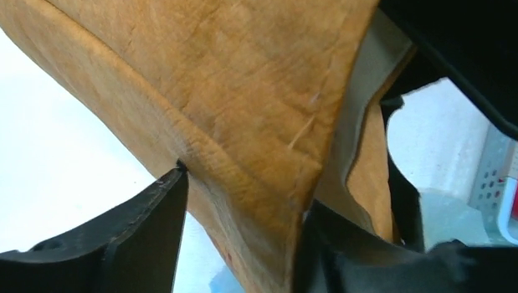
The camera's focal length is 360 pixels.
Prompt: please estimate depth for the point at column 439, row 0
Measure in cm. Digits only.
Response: 7.7

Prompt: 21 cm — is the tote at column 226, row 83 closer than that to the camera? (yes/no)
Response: Yes.

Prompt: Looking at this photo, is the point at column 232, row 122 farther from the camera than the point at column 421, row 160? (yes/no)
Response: No.

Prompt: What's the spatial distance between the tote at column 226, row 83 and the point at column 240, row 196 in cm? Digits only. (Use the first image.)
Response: 3.6

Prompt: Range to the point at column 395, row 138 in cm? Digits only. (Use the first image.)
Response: 47.9

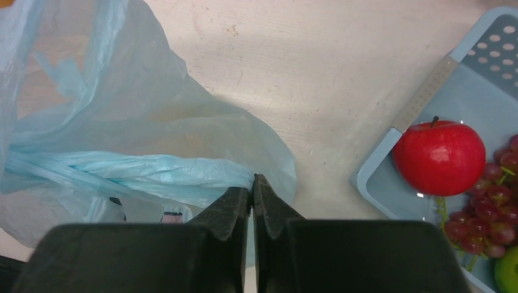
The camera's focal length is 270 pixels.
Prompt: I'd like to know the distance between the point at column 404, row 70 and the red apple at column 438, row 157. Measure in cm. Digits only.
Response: 12.5

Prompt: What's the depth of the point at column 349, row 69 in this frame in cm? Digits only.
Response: 32.3

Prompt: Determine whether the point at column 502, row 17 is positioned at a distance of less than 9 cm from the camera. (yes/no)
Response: No.

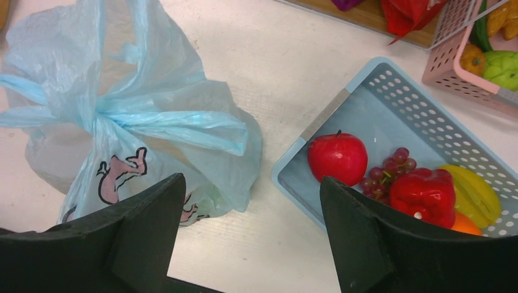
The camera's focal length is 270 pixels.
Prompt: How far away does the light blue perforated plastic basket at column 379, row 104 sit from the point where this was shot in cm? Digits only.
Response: 40.4

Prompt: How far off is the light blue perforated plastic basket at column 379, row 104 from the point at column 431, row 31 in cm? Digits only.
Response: 13.6

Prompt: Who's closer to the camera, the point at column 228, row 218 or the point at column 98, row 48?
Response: point at column 98, row 48

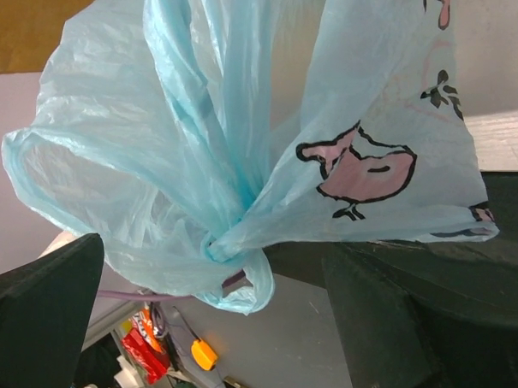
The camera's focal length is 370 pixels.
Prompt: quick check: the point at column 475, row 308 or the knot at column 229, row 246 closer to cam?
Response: point at column 475, row 308

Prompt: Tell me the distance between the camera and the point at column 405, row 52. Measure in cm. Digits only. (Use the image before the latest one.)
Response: 41.0

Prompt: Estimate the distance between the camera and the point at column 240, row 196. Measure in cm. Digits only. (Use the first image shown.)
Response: 11.3

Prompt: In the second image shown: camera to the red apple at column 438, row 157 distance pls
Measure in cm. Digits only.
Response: 24.3

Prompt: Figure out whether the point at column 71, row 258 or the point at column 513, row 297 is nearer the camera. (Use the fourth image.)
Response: point at column 71, row 258

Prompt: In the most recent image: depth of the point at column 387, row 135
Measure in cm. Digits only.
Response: 15.7

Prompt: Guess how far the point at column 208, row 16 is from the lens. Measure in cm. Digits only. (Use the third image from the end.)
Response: 34.3

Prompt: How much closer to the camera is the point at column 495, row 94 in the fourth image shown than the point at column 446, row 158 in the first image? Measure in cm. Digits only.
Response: 25.7

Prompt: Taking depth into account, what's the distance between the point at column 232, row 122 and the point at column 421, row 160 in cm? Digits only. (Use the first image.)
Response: 42.2

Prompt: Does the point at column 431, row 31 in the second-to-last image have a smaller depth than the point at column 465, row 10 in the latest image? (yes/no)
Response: No.

